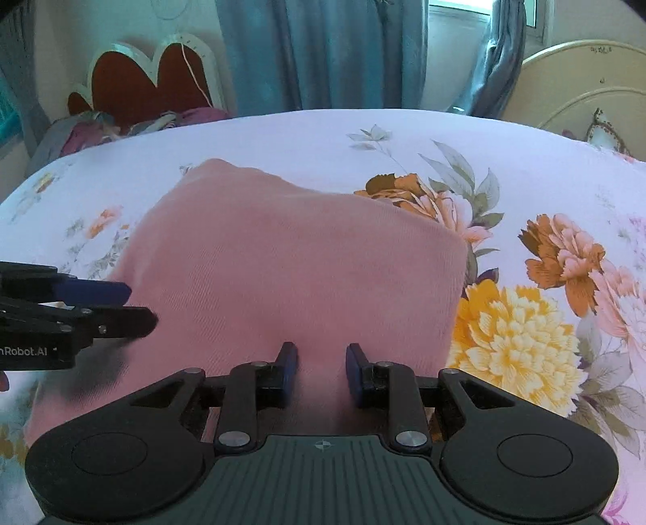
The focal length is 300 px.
Q1. Which is the closer of the two, pixel 185,82 or the floral sheet at 525,282? Reply in plain English.
A1. The floral sheet at 525,282 is nearer.

Q2. Which is the closer of the two, pixel 552,305 or pixel 119,71? Reply in plain English.
A2. Pixel 552,305 is nearer.

Q3. Which is the closer of the two, pixel 490,116 or pixel 114,120? Reply in plain English.
A3. Pixel 490,116 is nearer.

Q4. Which is the closer of the two, pixel 370,303 or pixel 507,142? Reply in plain English.
A4. Pixel 370,303 is nearer.

Q5. Checking: how far is pixel 185,82 from the floral sheet at 525,282? Reply in plain English.
A5. 63.2 inches

Q6. Next, the distance between pixel 507,142 and pixel 114,120. Reply in plain English.
A6. roughly 78.1 inches

